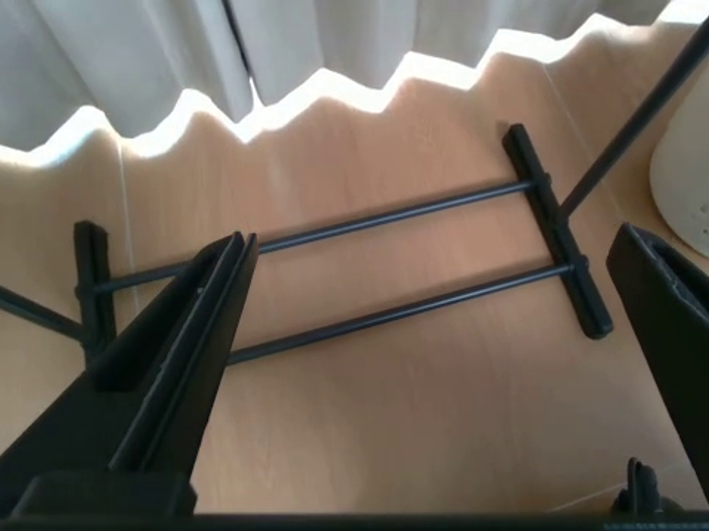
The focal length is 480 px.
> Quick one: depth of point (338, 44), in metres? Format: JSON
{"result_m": 0.846}
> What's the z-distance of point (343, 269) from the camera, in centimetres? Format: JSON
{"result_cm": 81.2}
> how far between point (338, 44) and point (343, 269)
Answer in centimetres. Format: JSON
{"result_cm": 39.5}
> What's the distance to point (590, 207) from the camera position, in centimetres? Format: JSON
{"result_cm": 84.0}
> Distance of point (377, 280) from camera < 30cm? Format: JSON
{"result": false}
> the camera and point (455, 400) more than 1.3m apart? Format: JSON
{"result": false}
